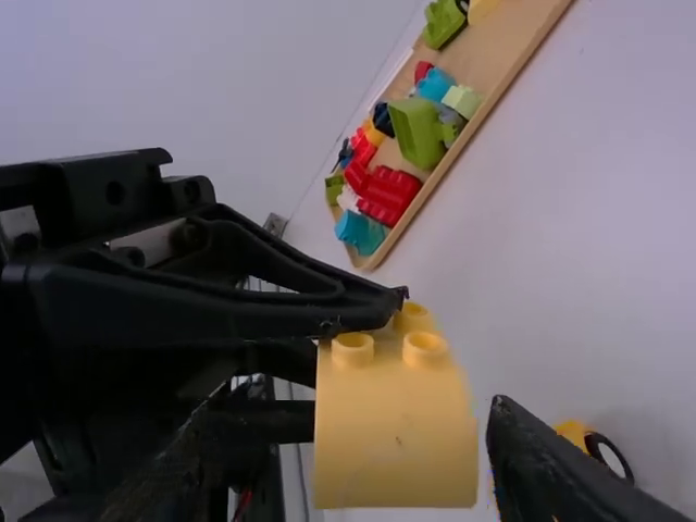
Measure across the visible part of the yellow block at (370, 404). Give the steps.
Real size ~ 3.1 cm
Edges: (315, 404), (472, 404)
Apparent size = 472 - 315 = 157 px
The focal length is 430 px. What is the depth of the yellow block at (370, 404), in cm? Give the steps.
Depth = focal length * real size / apparent size = 430 * 3.1 / 157 = 8.5 cm
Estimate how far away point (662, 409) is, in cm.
20.0
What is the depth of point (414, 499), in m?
0.083
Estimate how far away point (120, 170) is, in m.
0.133
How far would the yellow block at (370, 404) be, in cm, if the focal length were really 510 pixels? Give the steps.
Depth = focal length * real size / apparent size = 510 * 3.1 / 157 = 10.1 cm
